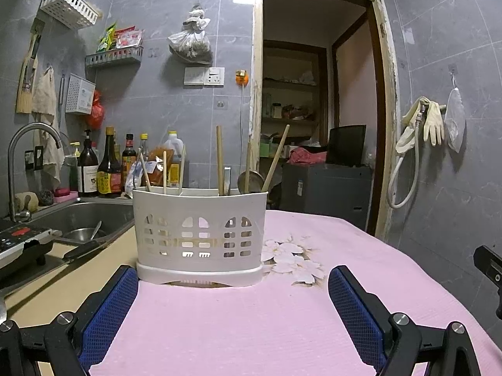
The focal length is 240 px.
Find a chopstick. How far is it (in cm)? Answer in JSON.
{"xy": [265, 188], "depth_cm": 31.6}
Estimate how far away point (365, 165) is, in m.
1.409
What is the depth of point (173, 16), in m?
0.840
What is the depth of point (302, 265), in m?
0.369
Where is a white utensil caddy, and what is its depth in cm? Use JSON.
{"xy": [195, 236], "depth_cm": 29.5}
